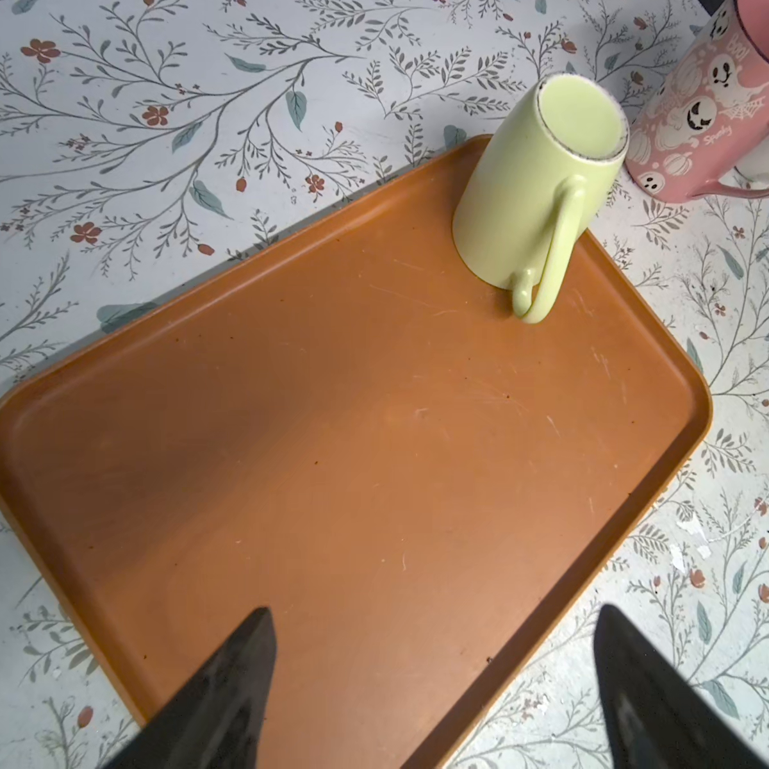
Prompt: Give the straight-line distance between the pink mug and the tool tip.
Response: 35.7 cm

